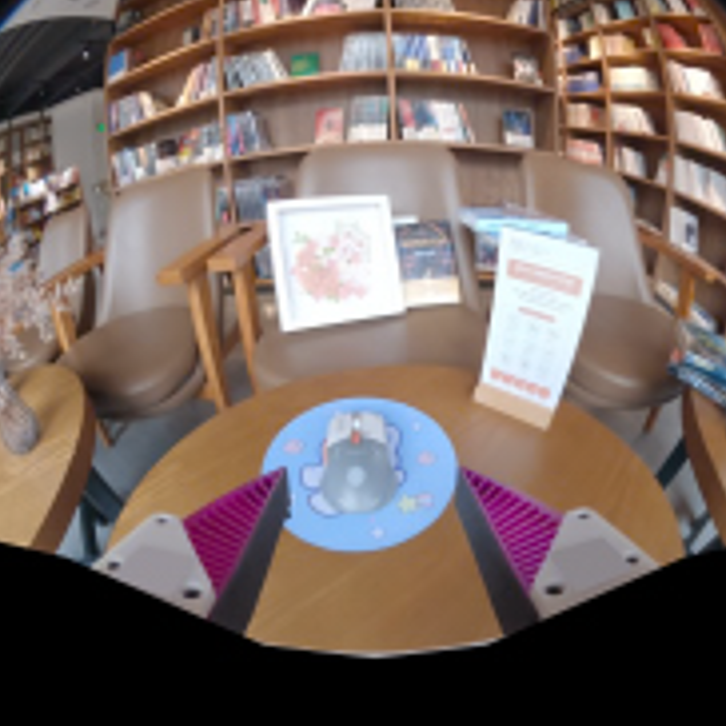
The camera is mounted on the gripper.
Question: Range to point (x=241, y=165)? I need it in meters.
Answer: 1.66 m

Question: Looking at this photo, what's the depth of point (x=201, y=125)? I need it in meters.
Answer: 1.55 m

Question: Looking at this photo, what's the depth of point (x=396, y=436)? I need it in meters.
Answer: 0.38 m

